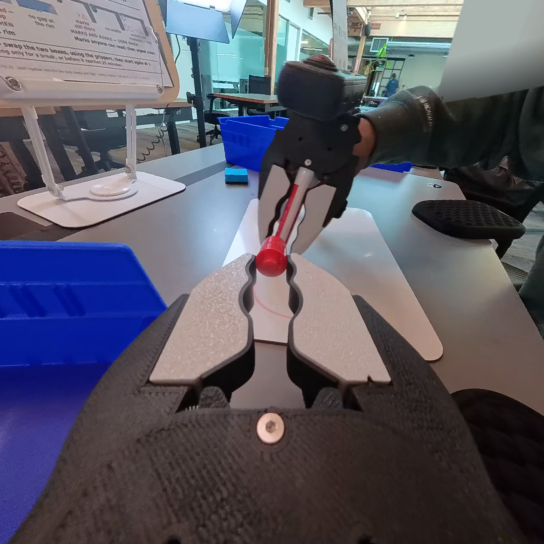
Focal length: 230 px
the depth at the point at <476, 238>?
0.389 metres
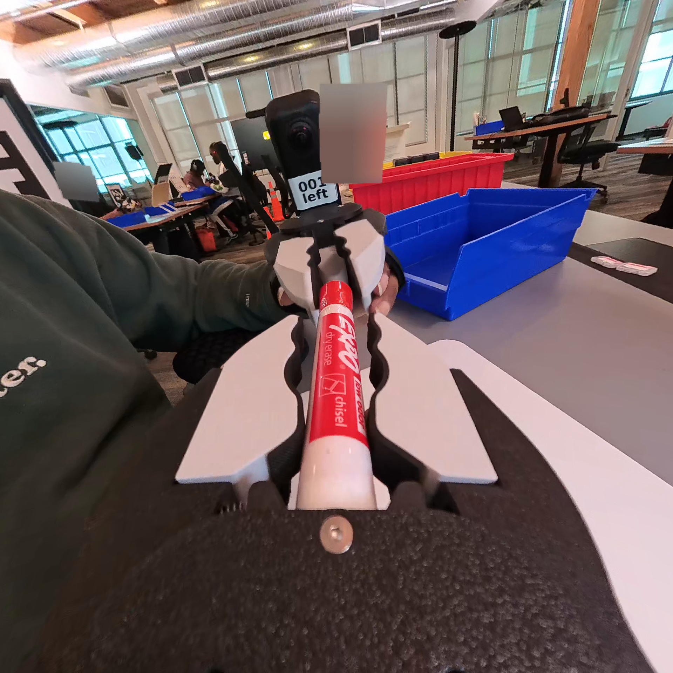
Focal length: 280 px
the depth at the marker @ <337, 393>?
0.080 metres
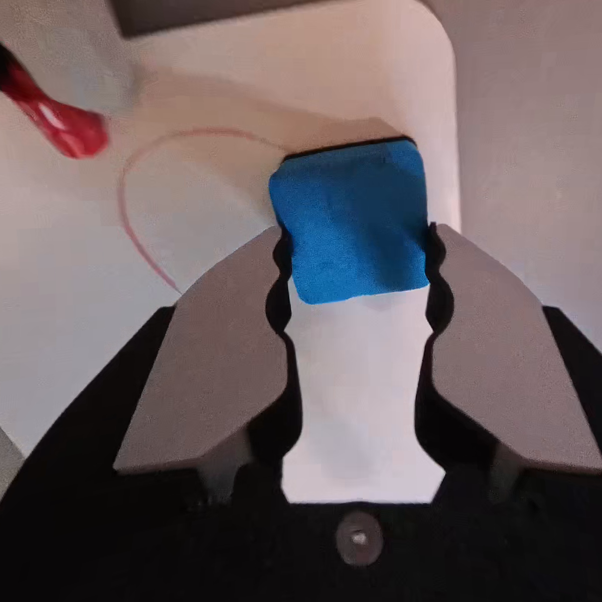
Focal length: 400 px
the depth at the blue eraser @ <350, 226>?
0.131 metres
